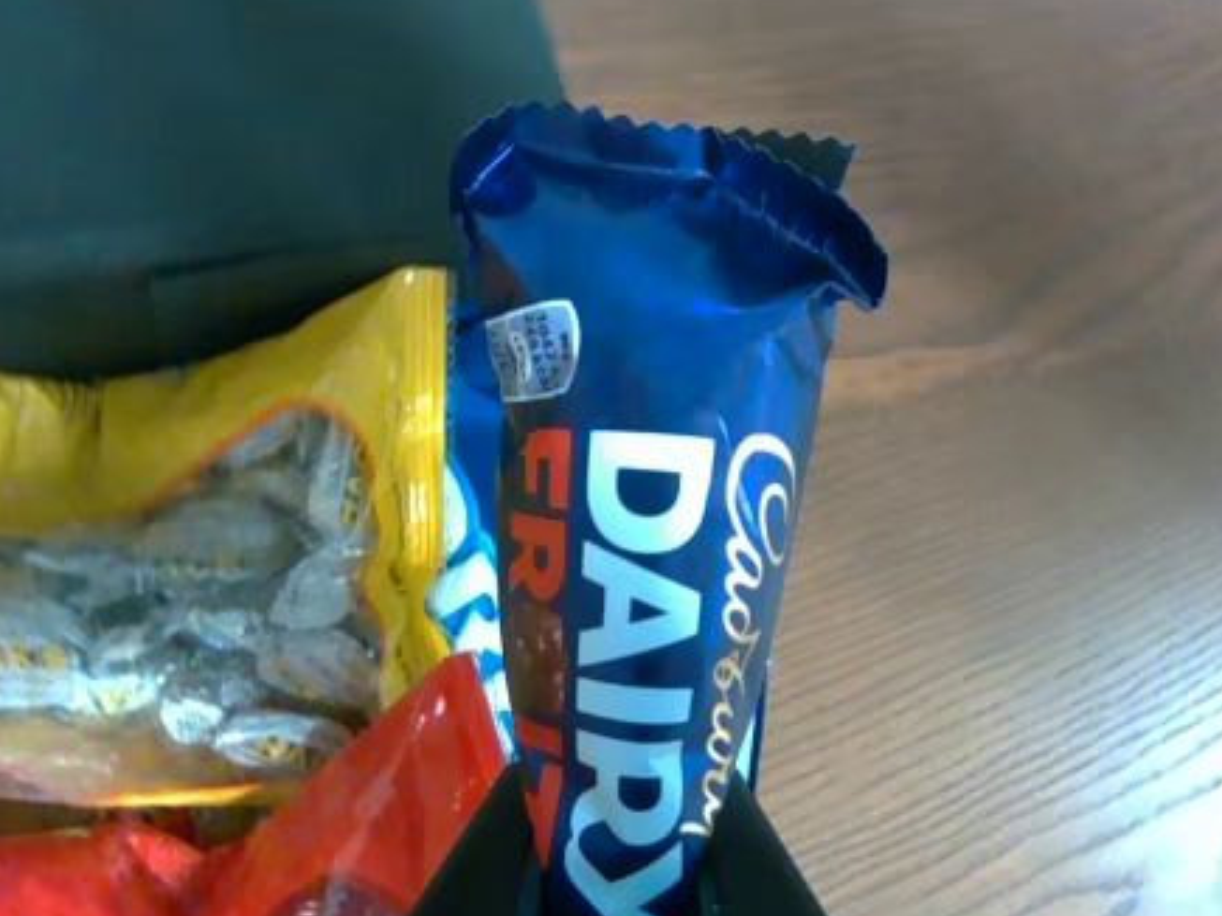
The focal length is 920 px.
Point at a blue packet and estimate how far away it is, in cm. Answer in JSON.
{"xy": [669, 254], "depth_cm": 6.7}
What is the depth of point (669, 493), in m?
0.066
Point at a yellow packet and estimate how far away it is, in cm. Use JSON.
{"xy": [71, 597], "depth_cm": 14.6}
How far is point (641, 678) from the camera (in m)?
0.068
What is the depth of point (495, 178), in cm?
7.2
